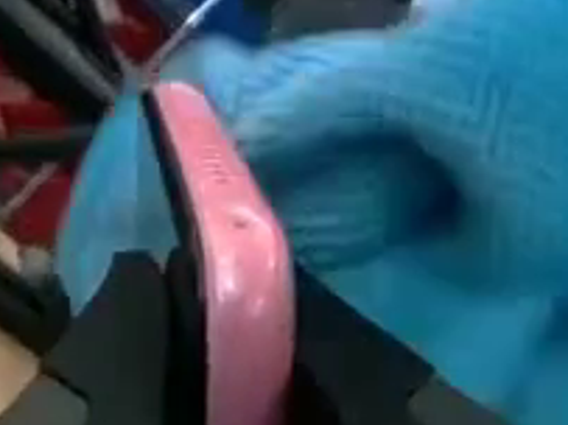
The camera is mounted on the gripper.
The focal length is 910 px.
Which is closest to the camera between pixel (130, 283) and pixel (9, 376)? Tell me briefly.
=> Should be pixel (130, 283).
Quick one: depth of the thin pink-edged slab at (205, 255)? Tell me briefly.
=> Looks like 7.9 cm.
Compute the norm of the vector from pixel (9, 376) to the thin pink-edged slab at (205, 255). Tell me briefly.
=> It comes to 66.0 cm.
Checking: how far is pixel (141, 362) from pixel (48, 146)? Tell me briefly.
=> Approximately 57.9 cm.
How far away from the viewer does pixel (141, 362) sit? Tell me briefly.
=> Pixel (141, 362) sits about 7.5 cm away.
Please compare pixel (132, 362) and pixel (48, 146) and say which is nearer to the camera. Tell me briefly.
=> The closer one is pixel (132, 362).
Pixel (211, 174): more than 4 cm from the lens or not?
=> yes
